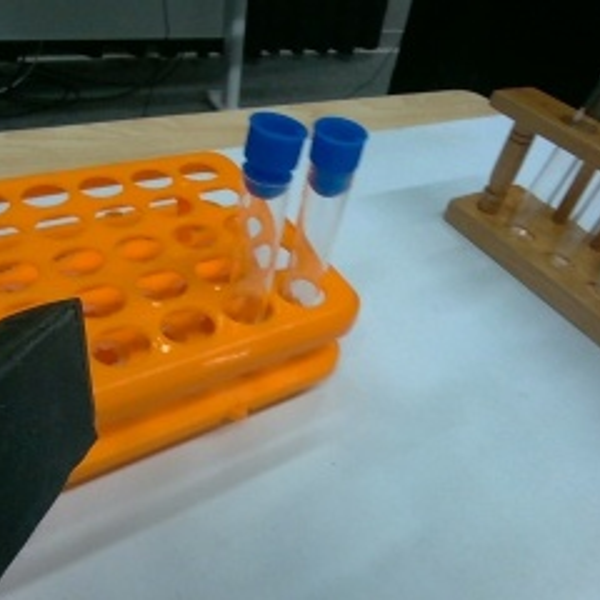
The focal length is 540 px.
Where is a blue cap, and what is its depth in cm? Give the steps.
Location: (338, 136)
Edges: (321, 194), (344, 117)
Apparent size = √((344 − 321)² + (194 − 117)²) = 80 px
True size ≈ 2.3 cm
Distance = focal length × true size / apparent size = 540 × 2.3 / 80 = 15.5 cm
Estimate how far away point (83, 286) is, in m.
0.185
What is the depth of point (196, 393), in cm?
18.4
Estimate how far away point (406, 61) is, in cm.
144.2
